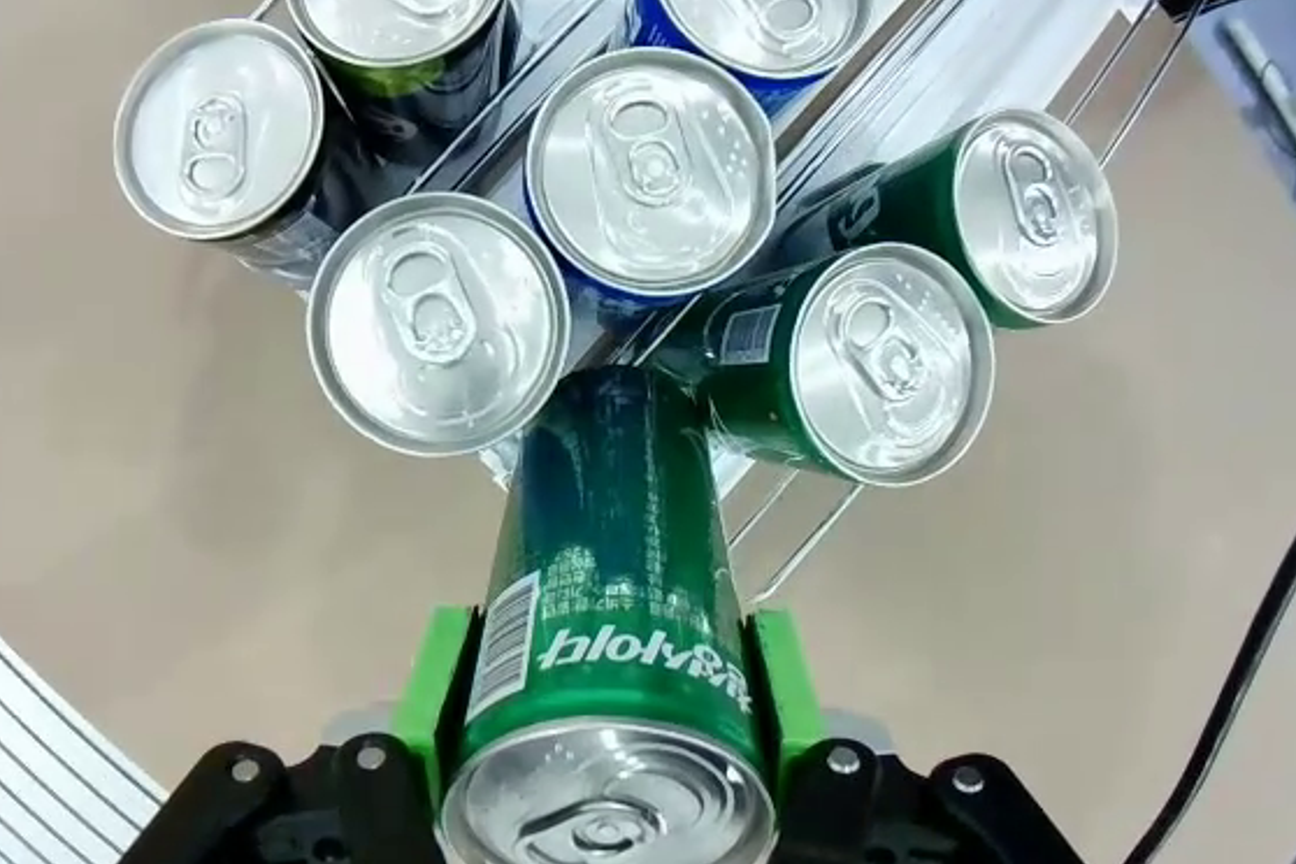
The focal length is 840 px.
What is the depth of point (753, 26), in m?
0.164
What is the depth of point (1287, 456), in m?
0.348
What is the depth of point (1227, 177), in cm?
33.2
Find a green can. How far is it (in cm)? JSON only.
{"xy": [609, 788], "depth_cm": 10.8}
